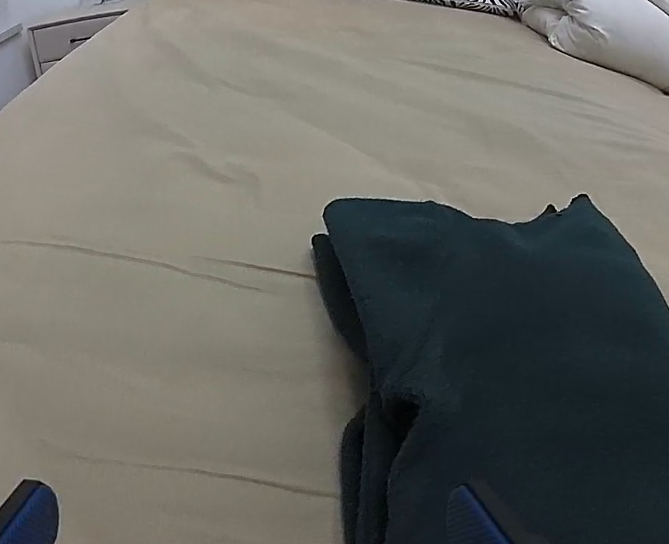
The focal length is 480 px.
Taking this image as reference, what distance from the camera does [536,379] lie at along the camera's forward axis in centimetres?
18.7

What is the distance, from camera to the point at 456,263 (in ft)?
0.788

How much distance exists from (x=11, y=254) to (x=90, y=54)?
1.593 feet

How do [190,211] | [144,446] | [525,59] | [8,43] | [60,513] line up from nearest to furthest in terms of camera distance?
[60,513] < [144,446] < [190,211] < [525,59] < [8,43]

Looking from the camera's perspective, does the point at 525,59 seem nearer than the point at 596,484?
No

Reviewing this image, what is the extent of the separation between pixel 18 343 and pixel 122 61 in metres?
0.491

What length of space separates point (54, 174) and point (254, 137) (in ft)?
0.537

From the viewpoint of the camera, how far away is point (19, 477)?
147mm

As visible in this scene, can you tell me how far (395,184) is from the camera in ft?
1.126

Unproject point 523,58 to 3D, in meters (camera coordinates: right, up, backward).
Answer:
(0.376, 0.416, -0.806)

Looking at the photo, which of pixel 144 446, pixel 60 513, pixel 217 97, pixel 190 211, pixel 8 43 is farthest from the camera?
pixel 8 43

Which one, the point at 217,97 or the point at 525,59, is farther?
the point at 525,59

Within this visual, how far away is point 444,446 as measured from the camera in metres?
0.158

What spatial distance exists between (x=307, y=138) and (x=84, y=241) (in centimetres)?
20.2

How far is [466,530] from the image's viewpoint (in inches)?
3.71

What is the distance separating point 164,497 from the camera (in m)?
0.155

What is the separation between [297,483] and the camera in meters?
0.168

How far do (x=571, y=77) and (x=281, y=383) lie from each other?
0.847 metres

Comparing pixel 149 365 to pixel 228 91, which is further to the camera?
pixel 228 91

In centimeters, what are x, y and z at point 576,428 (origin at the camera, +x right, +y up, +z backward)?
(10.2, -5.9, -17.1)

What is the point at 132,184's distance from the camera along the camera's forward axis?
31.3 cm

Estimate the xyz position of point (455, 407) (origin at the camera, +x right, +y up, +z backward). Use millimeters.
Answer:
(47, -49, -170)

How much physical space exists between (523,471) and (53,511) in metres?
0.154
